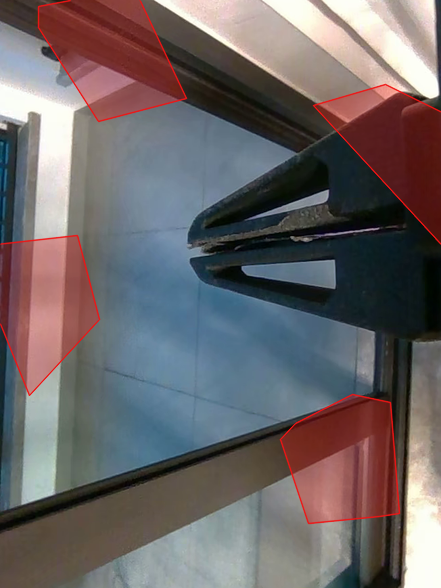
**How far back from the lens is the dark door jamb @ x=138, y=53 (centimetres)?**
roughly 49.9 centimeters

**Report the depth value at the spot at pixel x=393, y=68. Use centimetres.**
roughly 61.4 centimeters

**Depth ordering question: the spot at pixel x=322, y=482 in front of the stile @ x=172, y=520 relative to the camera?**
no

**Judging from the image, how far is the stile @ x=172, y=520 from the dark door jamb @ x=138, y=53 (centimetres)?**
roughly 59.3 centimeters

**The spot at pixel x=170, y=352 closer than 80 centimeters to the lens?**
no

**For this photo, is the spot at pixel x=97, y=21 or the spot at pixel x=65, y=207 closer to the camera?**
the spot at pixel x=97, y=21

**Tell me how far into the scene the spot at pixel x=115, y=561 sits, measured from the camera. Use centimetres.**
roughly 54.3 centimeters

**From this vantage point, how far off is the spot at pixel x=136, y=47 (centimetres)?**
roughly 49.2 centimeters

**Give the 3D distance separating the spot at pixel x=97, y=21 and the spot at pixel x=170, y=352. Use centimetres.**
roughly 125.2 centimeters

